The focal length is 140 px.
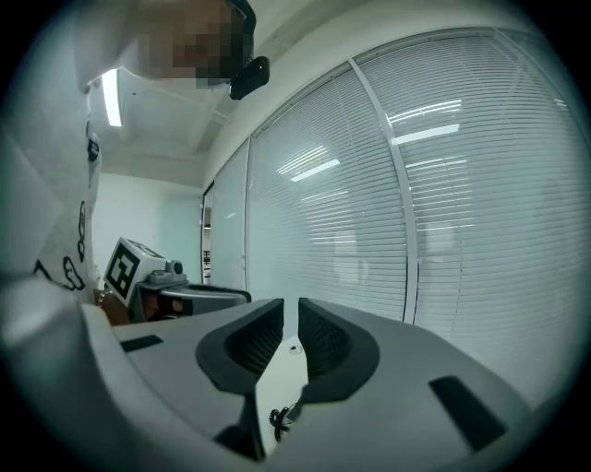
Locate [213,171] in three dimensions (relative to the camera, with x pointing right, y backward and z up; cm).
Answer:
(-137.6, -202.8, 101.3)

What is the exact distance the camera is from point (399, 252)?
42.7 cm

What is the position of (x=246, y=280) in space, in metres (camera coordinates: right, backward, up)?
(-0.405, -1.058, -0.391)

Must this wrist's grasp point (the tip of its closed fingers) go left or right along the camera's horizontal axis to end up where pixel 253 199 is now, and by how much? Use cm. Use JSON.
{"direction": "left", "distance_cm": 33.4}

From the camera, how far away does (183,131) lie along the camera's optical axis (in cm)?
188.2

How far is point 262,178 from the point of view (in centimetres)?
101.5

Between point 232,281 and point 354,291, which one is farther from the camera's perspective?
point 232,281

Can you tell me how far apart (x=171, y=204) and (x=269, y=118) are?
2.408 metres

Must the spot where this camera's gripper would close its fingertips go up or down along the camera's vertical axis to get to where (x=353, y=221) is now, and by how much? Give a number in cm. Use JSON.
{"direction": "up", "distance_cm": 9.8}

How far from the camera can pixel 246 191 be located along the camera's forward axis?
3.807ft

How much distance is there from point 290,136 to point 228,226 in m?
1.016

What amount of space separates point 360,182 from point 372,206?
0.384 feet

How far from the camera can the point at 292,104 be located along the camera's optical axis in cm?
85.9

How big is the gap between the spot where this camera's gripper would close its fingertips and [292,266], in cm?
66.7

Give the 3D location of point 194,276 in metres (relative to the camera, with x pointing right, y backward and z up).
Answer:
(-1.909, -2.217, -0.821)

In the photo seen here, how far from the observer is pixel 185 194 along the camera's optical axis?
2.255 m

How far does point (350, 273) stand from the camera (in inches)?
21.64

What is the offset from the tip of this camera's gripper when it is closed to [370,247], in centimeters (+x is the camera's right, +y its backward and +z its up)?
(29.5, -39.4, -0.5)

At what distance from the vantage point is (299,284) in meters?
0.717

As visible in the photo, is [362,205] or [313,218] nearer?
[362,205]

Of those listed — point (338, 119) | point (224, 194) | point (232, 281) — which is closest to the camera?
point (338, 119)

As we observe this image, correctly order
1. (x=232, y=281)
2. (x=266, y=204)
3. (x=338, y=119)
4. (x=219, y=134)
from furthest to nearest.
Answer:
(x=219, y=134) > (x=232, y=281) > (x=266, y=204) > (x=338, y=119)

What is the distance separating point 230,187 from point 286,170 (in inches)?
35.37

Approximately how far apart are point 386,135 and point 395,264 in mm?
499

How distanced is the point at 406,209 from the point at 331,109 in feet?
2.264

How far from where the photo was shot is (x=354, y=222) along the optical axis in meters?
0.553
